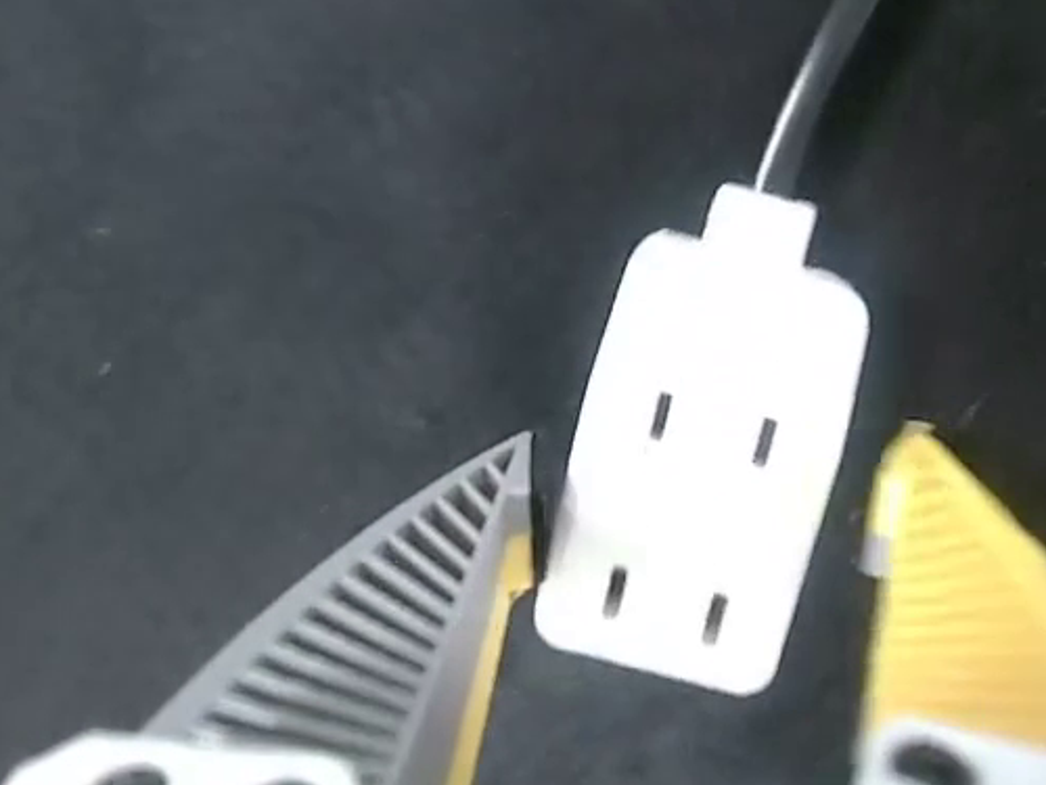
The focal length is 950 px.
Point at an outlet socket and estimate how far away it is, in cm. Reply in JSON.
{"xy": [708, 455], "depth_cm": 10.6}
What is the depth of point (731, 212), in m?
0.108
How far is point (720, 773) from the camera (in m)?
0.134
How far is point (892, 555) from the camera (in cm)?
10.1
